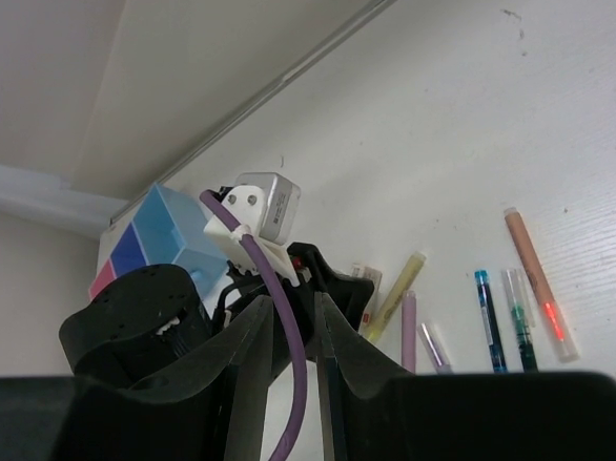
### Distance from the jaw tips to the blue pen at (491, 328) along the approach axis?
It's 7.4 centimetres.

### Which way must you shift to be aligned with the blue pen at (491, 328): left or right?
Right, no doubt.

### Project the fingertip-to-orange-tan pen at (563, 343) vector onto the approach axis: how long is it?
Estimated 5.0 centimetres.

### Should the TCP slide left or right to align with the orange-tan pen at (563, 343)?
Right.

